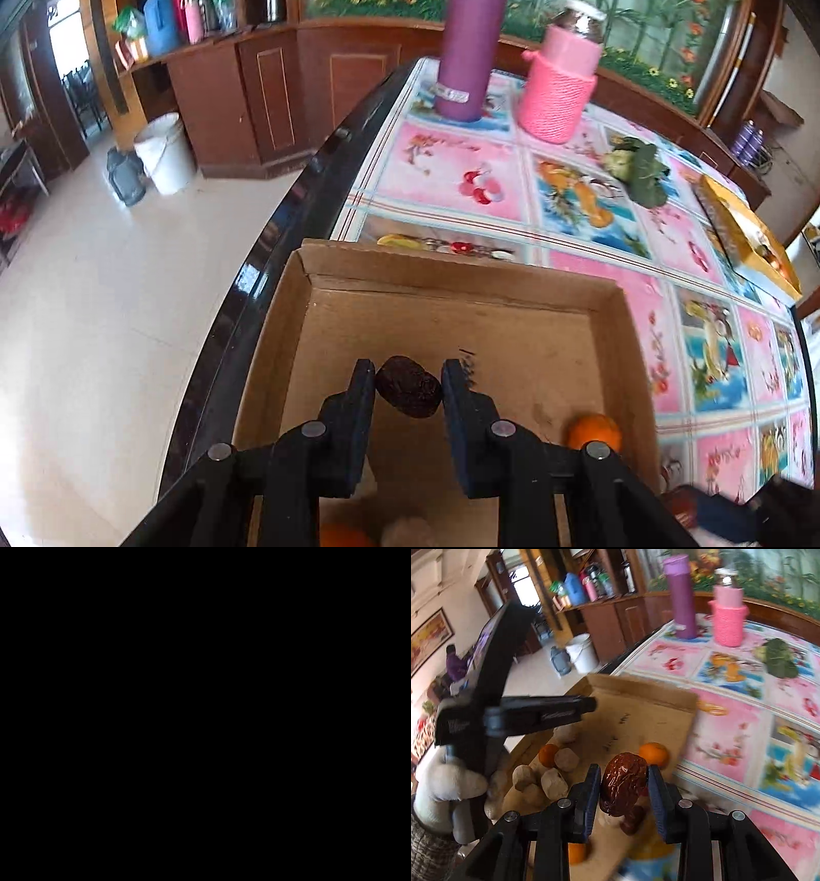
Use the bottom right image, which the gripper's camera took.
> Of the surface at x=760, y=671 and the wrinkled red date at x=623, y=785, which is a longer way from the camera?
surface at x=760, y=671
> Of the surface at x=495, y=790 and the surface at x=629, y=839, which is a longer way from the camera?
surface at x=629, y=839
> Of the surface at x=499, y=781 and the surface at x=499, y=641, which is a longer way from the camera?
surface at x=499, y=781
